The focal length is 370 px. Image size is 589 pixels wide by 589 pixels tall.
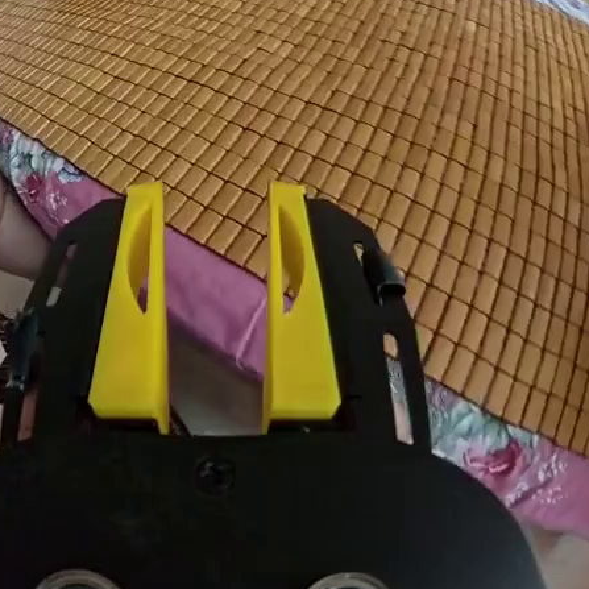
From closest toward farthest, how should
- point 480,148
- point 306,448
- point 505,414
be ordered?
point 306,448 < point 505,414 < point 480,148

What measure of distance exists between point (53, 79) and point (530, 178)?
26.37 inches

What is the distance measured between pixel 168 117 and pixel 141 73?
111 mm

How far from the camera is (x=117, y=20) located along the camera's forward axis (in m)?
0.453

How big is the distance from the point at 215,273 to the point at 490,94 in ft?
1.405

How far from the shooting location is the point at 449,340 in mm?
324

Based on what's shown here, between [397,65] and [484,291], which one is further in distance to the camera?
[397,65]

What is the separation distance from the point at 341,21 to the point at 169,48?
0.905 feet

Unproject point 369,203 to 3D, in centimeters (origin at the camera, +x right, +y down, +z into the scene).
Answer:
(7.6, -8.7, 36.0)

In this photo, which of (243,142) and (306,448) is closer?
(306,448)

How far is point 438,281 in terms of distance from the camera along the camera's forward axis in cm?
33.9

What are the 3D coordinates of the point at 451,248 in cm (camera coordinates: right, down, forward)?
(15.3, -3.7, 34.9)

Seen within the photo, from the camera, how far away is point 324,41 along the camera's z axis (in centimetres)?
45.0

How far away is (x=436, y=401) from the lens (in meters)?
0.313

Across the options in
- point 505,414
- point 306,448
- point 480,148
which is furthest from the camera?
point 480,148

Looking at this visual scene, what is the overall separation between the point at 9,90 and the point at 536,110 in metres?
0.800

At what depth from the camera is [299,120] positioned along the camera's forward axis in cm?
39.2

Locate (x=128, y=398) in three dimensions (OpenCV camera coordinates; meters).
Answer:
(-0.029, 0.021, 0.064)

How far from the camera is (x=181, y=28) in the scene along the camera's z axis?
44.6 centimetres

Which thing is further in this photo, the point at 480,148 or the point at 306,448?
the point at 480,148

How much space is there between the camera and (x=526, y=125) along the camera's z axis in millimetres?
408

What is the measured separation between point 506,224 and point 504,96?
20.9 cm

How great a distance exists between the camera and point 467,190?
370 millimetres
